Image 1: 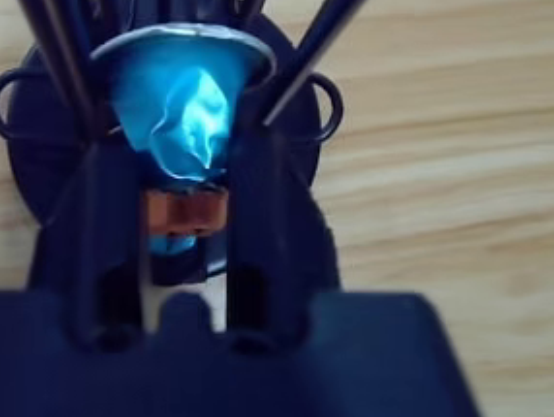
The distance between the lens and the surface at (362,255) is 21.2 centimeters.
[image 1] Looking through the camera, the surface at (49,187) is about 18.2 centimeters away.
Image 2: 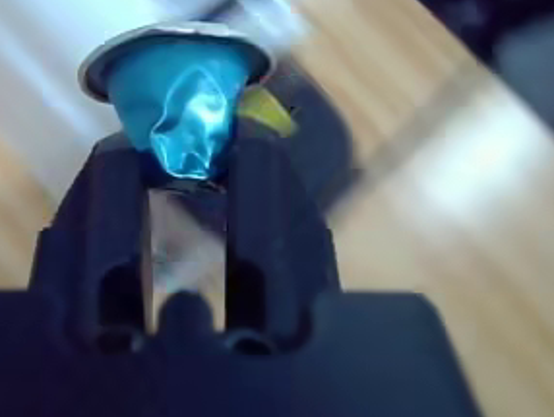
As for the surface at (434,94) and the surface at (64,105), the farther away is the surface at (434,94).
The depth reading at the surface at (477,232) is 53.0 centimeters.
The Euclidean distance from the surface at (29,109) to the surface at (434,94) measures 38.7 centimeters.
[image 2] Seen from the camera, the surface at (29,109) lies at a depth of 31.0 centimeters.
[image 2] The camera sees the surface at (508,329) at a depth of 51.0 centimeters.
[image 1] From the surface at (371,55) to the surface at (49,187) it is 12.8 centimeters.
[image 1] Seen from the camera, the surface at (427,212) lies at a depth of 21.9 centimeters.
